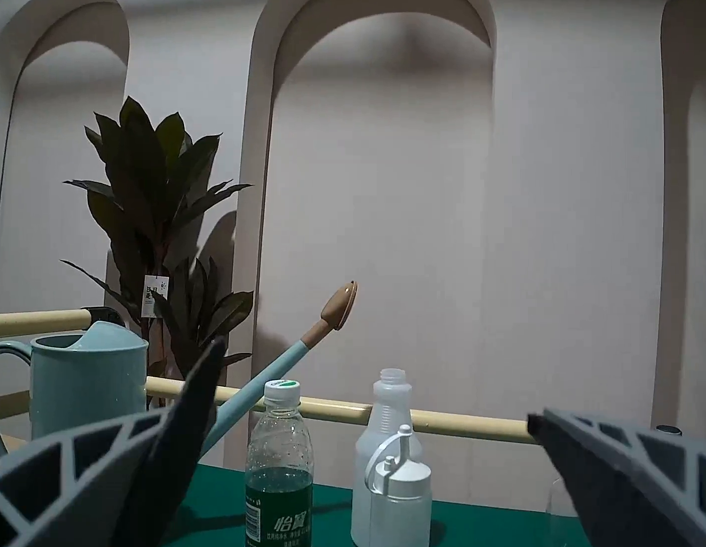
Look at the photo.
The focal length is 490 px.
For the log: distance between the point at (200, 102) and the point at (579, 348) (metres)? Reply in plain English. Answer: The segment joining the point at (200, 102) and the point at (579, 348) has a length of 1.440 m.
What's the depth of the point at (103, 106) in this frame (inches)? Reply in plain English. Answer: In this image, the depth of the point at (103, 106) is roughly 75.7 in.
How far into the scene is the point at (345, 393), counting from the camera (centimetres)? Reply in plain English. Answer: From the lens, the point at (345, 393) is about 166.5 cm away.
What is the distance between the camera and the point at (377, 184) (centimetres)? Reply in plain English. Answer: The point at (377, 184) appears at a camera distance of 167.6 cm.
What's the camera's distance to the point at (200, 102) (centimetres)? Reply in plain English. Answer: In camera coordinates, the point at (200, 102) has a depth of 162.1 cm.
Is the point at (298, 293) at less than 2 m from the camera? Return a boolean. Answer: true
